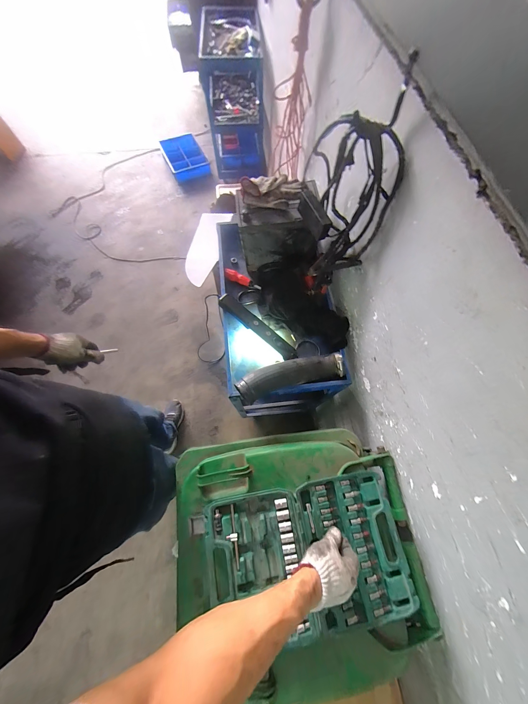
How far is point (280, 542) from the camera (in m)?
0.48
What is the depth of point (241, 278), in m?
0.84
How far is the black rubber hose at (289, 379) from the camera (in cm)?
67.4
